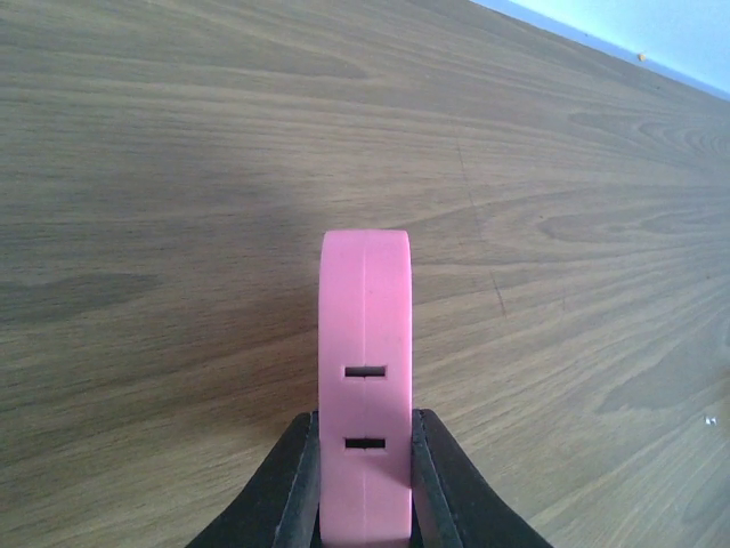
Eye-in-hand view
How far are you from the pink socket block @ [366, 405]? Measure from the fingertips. 21 millimetres
